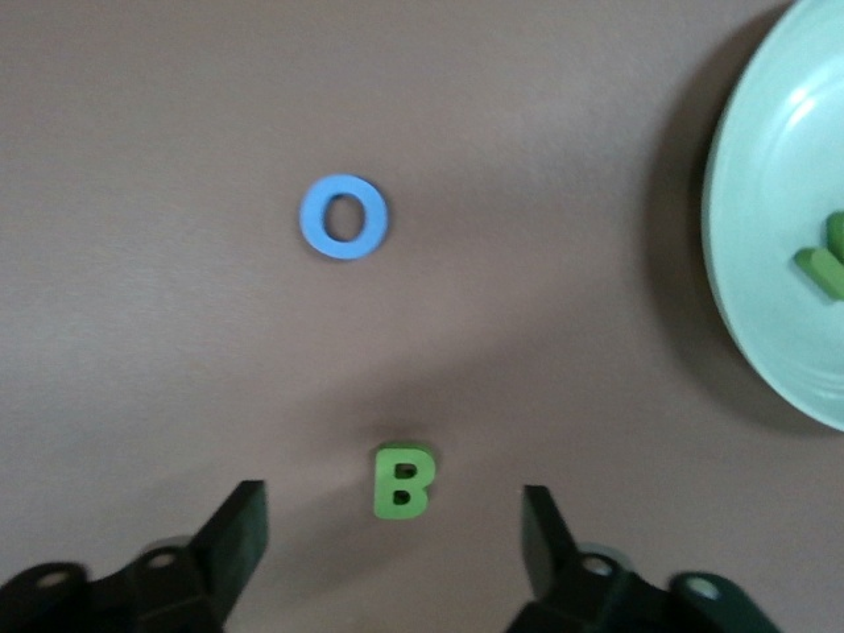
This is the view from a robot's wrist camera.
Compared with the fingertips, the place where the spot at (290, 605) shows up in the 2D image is lower.
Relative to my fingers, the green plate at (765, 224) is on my right.
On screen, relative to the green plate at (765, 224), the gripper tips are lower.
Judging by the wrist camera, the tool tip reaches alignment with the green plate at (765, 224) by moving up.
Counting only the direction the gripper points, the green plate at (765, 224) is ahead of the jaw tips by 7 centimetres.
